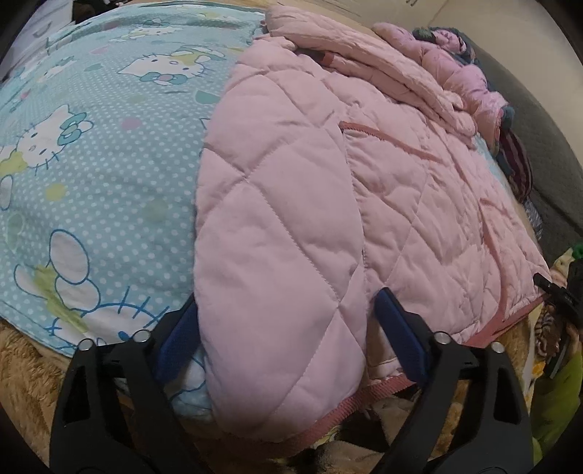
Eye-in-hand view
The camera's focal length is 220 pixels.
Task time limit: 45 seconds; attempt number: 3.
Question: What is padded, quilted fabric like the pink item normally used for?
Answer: It is normally used to keep people warm.

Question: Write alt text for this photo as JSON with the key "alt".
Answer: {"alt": "A pink quilted item lying on blue fabric printed with cartoon animals, with black gripper fingers at the bottom edge."}

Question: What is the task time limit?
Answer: The task time limit is 45 seconds.

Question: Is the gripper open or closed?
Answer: It looks open.

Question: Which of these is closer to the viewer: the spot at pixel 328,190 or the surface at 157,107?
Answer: the spot at pixel 328,190

